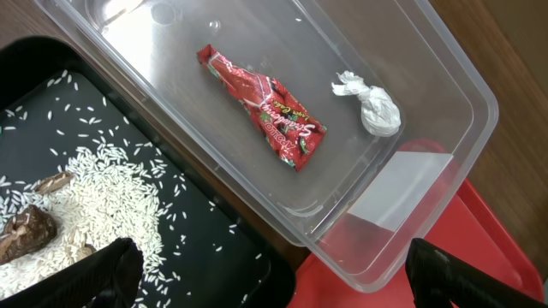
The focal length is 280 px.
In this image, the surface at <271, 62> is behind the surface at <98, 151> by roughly 4.7 centimeters.
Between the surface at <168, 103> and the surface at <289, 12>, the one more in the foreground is the surface at <168, 103>.
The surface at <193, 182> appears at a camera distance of 24.3 centimeters.
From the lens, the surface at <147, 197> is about 23.1 centimeters away.
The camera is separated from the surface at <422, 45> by 22.1 centimeters.
